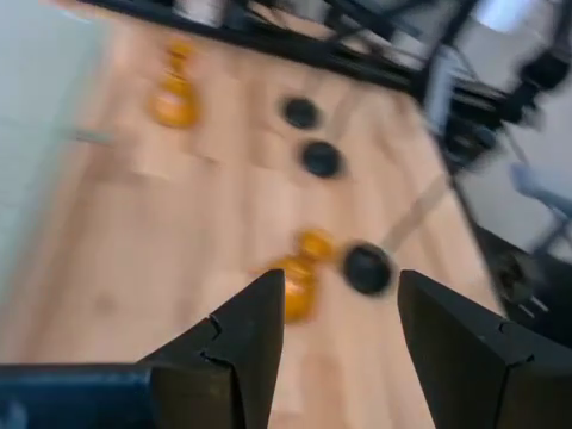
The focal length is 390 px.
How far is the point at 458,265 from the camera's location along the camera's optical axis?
0.49m

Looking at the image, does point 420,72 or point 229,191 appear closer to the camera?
point 229,191

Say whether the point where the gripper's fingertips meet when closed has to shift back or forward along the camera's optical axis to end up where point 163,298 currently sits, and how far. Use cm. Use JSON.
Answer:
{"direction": "forward", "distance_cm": 24.2}

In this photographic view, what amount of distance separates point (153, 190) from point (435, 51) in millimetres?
554

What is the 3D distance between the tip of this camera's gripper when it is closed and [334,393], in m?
0.27

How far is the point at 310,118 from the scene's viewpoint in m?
0.57

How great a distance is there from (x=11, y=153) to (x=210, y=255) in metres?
0.22

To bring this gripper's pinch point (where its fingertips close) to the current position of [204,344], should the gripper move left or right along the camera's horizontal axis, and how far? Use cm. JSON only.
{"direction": "left", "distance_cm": 3.0}

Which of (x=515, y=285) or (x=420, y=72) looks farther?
(x=420, y=72)

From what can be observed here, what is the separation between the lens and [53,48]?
0.51 m

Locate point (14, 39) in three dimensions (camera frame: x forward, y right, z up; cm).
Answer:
(49.7, -33.6, 21.7)

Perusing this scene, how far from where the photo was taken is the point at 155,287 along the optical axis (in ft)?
1.17

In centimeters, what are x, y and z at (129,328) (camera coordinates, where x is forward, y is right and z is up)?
(32.6, -13.0, -9.5)

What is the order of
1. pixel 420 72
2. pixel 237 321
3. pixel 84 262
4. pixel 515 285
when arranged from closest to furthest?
pixel 237 321 → pixel 84 262 → pixel 515 285 → pixel 420 72

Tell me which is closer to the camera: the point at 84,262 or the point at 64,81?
the point at 84,262

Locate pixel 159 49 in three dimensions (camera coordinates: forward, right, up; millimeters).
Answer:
(578, -186, 243)

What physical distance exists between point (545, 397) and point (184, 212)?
15.50 inches

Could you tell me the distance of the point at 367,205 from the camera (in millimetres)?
510

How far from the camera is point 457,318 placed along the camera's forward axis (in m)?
0.07

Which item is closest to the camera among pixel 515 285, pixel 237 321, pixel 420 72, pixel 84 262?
pixel 237 321

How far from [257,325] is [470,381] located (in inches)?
1.57

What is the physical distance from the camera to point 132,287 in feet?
1.14

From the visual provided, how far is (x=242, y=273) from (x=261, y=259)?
28 mm

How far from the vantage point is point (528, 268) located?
447 mm

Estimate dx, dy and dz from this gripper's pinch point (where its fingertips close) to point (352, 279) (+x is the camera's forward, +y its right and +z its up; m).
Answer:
(0.308, 0.056, -0.051)

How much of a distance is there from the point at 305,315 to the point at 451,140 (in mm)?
619

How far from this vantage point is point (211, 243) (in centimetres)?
40.1
